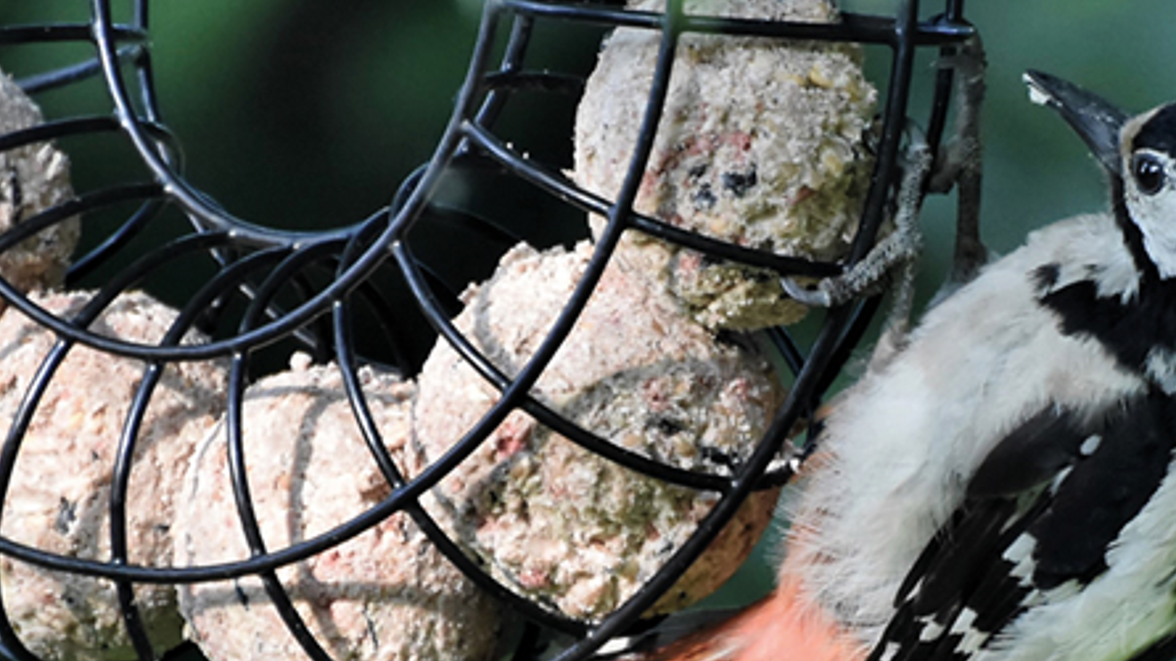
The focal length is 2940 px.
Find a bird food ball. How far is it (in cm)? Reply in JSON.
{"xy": [611, 397], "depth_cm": 46.6}
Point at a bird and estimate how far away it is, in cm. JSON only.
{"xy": [1042, 477], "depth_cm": 51.9}
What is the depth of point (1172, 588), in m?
0.526
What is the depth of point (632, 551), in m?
0.476
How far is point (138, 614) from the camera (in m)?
0.512
